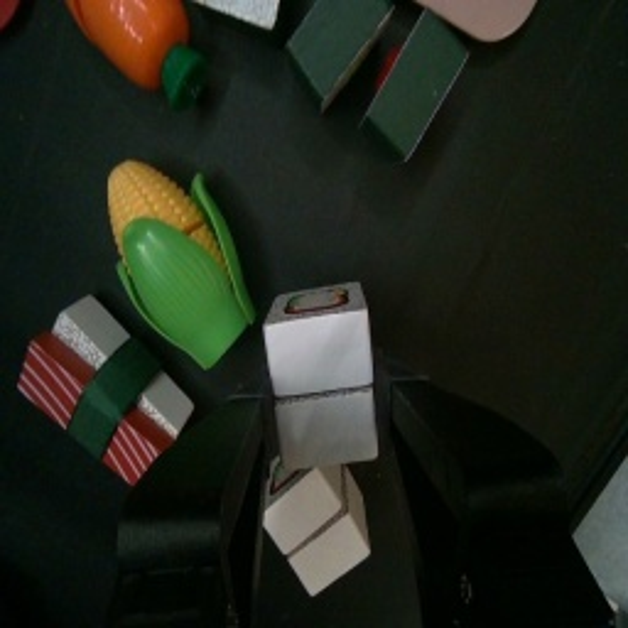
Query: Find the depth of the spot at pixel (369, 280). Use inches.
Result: about 7.0 in
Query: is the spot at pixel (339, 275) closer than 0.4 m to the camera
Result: yes
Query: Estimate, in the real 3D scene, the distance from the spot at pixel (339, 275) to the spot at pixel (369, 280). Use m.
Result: about 0.014 m
